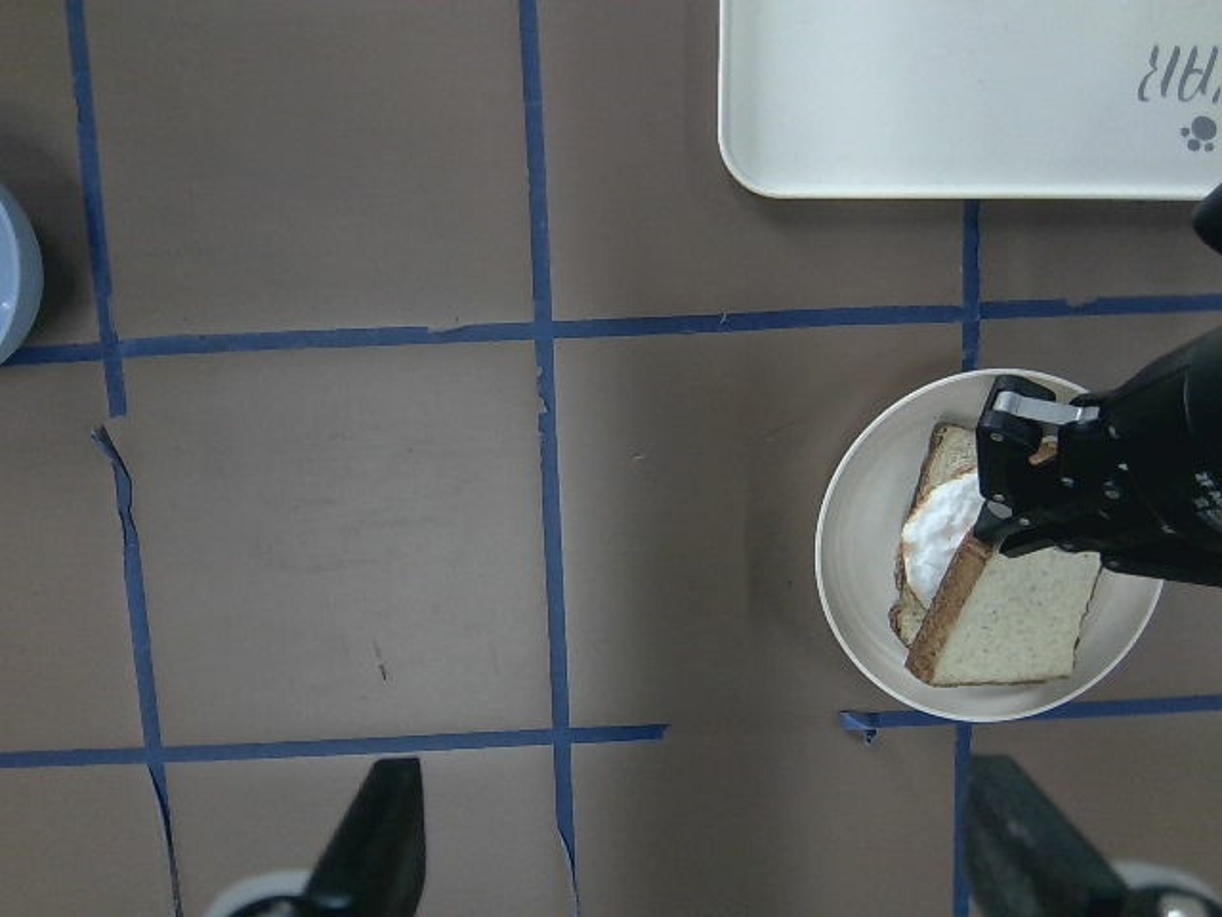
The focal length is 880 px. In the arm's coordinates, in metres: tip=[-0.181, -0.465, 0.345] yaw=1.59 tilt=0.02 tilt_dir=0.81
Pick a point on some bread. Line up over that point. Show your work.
Bread: pixel (951, 444)
Spot straight below the gripper: (628, 487)
Offset right in the image ≈ 0.179 m
Offset up in the image ≈ 0.026 m
Image right, in the arm's axes = (cos(yaw), sin(yaw)) = (cos(1.59), sin(1.59)) = (-0.019, 1.000)
Image up, in the arm's axes = (-sin(yaw), cos(yaw)) = (-1.000, -0.019)
Move = offset right × image right + offset up × image up = 0.179 × (-0.019, 1.000) + 0.026 × (-1.000, -0.019) = (-0.029, 0.179) m
New position = tip + move = (-0.181, -0.465) + (-0.029, 0.179) = (-0.210, -0.286) m
Distance to move = √((-0.029)² + 0.179²) = 0.181 m
Already lined up (within 0.02 m)? 0.181 ≥ 0.02, so no
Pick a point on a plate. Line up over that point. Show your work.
Plate: pixel (871, 486)
Spot straight below the gripper: (628, 487)
Offset right in the image ≈ 0.139 m
Offset up in the image ≈ 0.000 m
Image right, in the arm's axes = (cos(yaw), sin(yaw)) = (cos(1.59), sin(1.59)) = (-0.019, 1.000)
Image up, in the arm's axes = (-sin(yaw), cos(yaw)) = (-1.000, -0.019)
Move = offset right × image right + offset up × image up = 0.139 × (-0.019, 1.000) + 0.000 × (-1.000, -0.019) = (-0.003, 0.139) m
New position = tip + move = (-0.181, -0.465) + (-0.003, 0.139) = (-0.184, -0.326) m
Distance to move = √((-0.003)² + 0.139²) = 0.139 m
Already lined up (within 0.02 m)? 0.139 ≥ 0.02, so no
